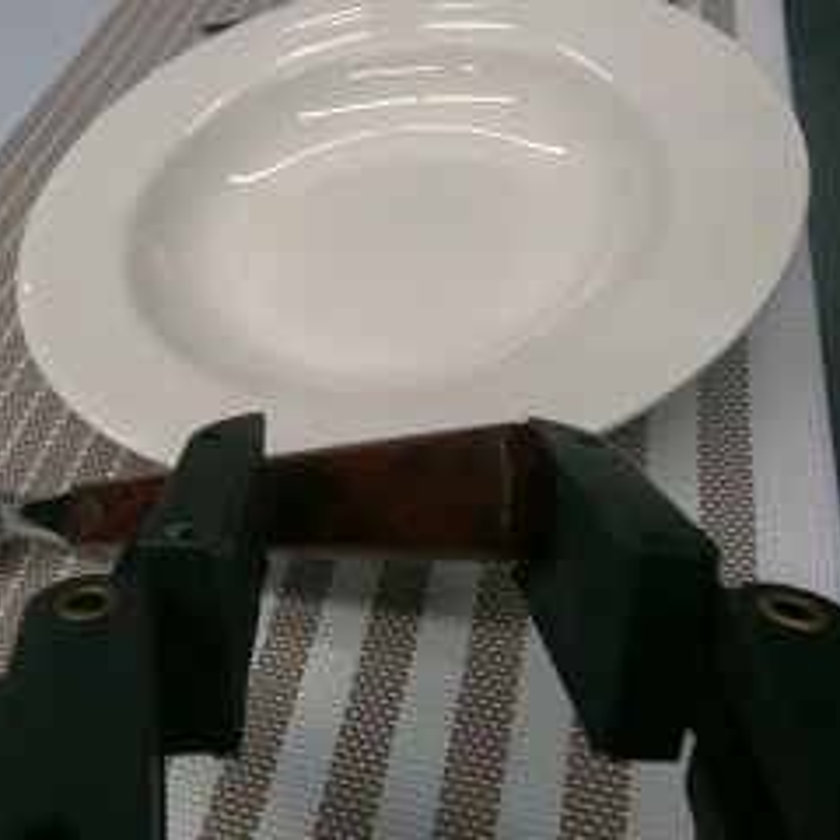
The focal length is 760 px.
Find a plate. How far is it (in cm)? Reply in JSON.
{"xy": [425, 218], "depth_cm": 24.0}
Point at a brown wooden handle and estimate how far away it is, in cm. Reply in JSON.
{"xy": [428, 498], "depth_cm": 9.5}
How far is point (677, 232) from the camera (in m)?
0.184
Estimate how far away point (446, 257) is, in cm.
22.8
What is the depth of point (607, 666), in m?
0.075
